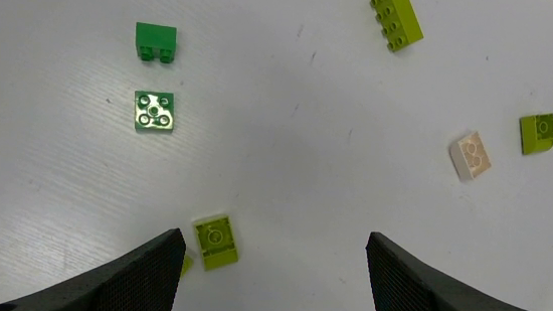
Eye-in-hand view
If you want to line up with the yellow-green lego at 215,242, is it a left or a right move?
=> Left
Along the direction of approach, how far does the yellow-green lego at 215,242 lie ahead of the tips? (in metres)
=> 0.107 metres
